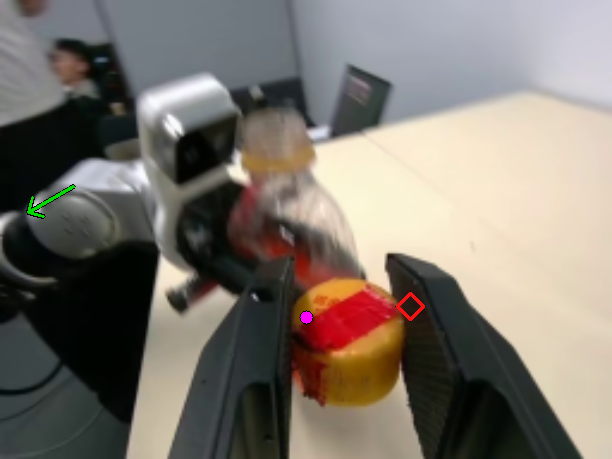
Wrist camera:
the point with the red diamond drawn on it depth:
8.1cm
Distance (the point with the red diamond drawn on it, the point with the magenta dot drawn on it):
2.3cm
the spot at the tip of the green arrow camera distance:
27.7cm
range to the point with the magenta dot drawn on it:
8.7cm
